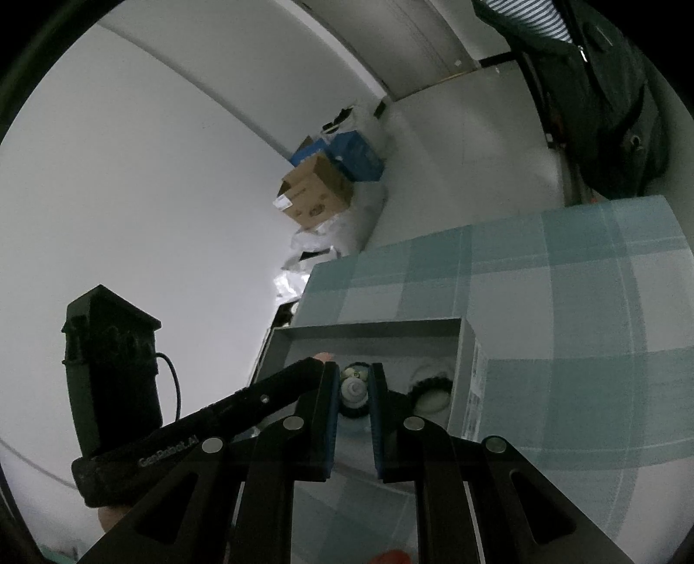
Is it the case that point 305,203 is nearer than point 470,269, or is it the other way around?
point 470,269

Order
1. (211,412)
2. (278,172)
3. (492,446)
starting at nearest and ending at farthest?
1. (492,446)
2. (211,412)
3. (278,172)

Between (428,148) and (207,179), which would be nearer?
(207,179)

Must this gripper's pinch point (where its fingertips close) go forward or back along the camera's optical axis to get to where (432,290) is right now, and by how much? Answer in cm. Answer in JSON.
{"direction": "forward", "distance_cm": 10.5}

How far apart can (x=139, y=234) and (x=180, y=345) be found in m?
0.434

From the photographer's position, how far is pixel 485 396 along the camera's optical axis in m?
0.158

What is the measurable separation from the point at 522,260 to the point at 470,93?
5.765 feet

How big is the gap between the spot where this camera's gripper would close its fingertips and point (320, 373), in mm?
24

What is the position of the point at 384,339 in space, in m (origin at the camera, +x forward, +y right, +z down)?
(0.193, 0.022, 0.027)

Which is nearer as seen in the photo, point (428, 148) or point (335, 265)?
point (335, 265)

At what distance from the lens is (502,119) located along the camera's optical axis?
0.909 metres

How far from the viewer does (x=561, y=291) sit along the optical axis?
0.499 ft

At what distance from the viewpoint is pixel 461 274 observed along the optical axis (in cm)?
22.2

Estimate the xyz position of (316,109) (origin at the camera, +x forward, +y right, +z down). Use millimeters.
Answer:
(1350, -235, -1197)

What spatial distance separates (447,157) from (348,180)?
0.472 meters

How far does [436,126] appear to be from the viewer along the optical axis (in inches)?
48.38

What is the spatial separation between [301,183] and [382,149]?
0.641 meters

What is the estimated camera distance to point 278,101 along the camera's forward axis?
114.3 centimetres

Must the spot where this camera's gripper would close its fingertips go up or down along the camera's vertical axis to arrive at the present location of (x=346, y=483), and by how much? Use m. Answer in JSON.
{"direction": "down", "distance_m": 0.115}

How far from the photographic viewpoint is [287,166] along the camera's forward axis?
46.22 inches

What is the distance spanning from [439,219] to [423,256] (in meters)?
0.706

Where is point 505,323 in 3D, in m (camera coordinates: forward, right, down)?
(0.175, 0.111, 0.016)

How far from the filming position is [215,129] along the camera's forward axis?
0.883m

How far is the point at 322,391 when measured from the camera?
0.097 meters

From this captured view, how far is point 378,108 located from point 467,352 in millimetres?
2389

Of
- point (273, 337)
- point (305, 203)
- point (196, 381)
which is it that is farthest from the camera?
point (305, 203)

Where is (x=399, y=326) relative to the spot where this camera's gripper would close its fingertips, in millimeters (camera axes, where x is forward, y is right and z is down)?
(38, 28, -21)
